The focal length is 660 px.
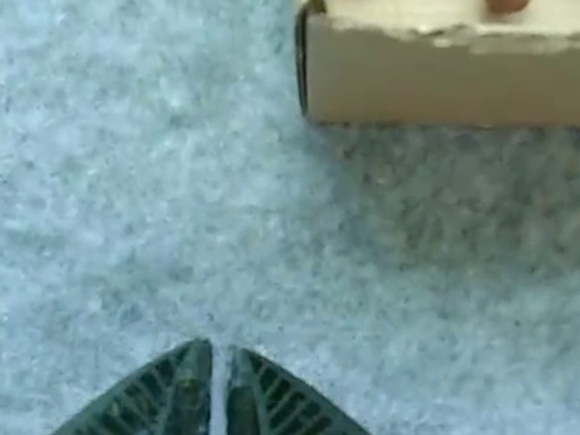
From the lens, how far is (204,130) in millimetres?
147

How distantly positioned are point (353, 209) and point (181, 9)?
60 mm

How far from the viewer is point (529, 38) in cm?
9.7

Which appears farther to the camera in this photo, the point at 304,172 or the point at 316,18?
the point at 304,172

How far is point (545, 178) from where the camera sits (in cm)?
14.3

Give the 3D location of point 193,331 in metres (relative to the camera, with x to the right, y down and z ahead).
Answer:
(-0.021, 0.024, 0.139)

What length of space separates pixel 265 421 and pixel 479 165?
73 mm

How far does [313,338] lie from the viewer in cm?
13.8

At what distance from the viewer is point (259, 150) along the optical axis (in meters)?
0.146

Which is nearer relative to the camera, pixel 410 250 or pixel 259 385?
pixel 259 385

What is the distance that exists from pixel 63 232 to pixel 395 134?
0.248ft

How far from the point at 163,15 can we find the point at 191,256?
0.183ft

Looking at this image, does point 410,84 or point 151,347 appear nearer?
point 410,84

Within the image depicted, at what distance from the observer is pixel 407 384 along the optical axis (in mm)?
137

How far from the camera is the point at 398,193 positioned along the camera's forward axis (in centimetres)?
14.3

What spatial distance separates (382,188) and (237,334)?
44 mm

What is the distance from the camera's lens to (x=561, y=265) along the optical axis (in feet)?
0.460

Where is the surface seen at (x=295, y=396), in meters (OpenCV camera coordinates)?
(0.001, 0.030, 0.112)

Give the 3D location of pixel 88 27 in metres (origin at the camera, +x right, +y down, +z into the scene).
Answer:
(-0.046, -0.043, 0.152)

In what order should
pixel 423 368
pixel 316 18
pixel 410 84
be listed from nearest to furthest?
1. pixel 316 18
2. pixel 410 84
3. pixel 423 368

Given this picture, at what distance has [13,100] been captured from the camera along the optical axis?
0.490 feet

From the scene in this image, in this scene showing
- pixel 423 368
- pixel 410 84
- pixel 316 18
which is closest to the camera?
pixel 316 18
